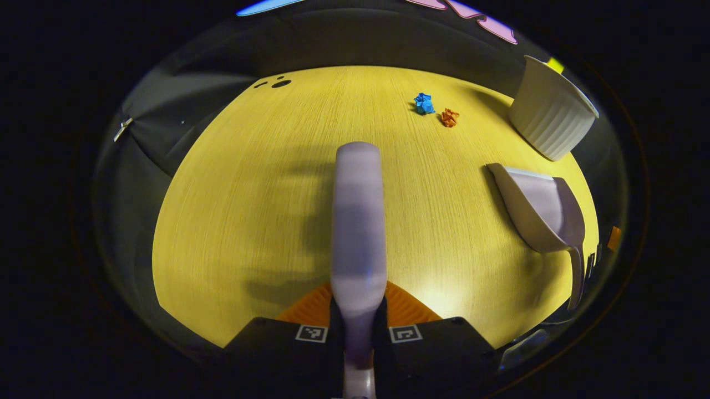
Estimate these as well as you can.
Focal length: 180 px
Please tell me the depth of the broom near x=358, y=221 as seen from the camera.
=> 112 millimeters
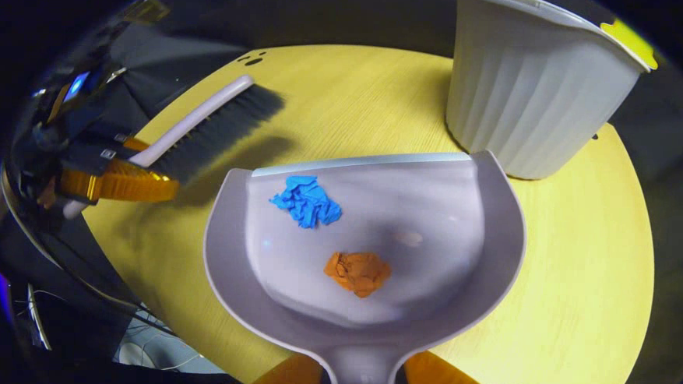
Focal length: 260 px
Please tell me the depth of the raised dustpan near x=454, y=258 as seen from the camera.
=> 142 millimeters
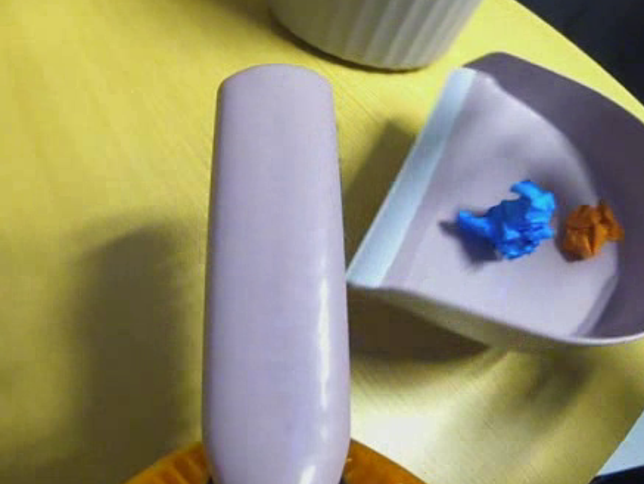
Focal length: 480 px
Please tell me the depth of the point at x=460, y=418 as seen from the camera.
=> 239 millimeters
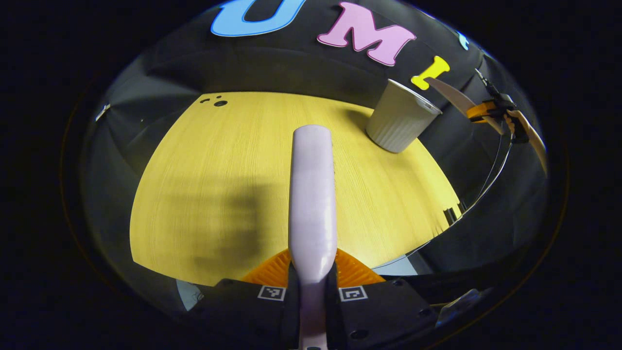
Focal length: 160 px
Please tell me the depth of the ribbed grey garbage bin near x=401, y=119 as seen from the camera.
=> 341 millimeters
